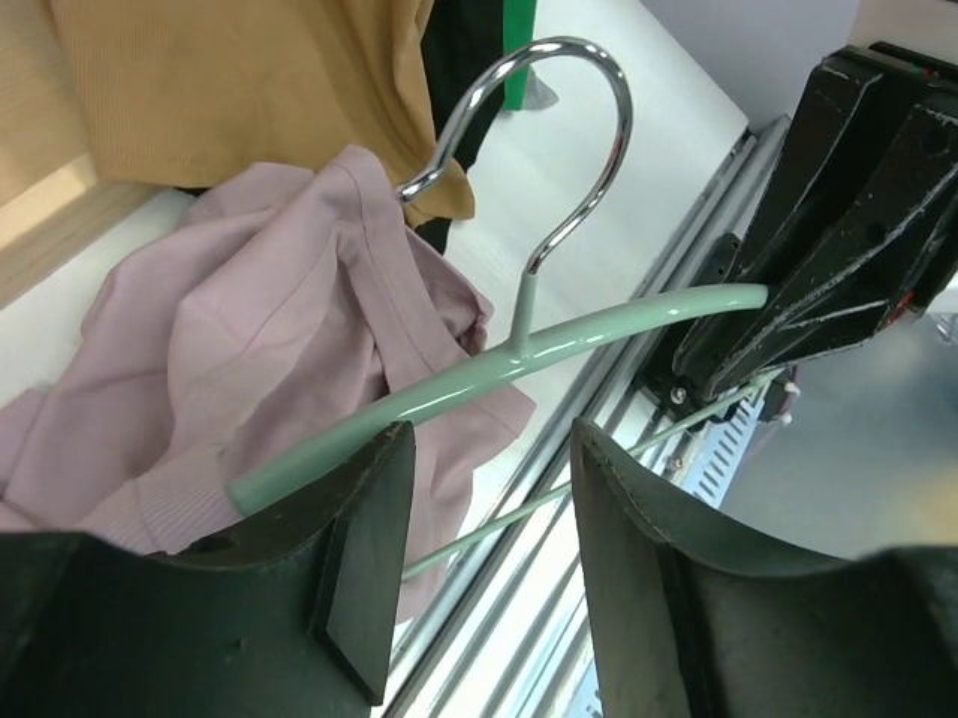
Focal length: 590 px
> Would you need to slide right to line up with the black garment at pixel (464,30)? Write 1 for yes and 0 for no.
0
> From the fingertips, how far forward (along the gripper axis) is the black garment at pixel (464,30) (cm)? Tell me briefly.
Looks like 34 cm.
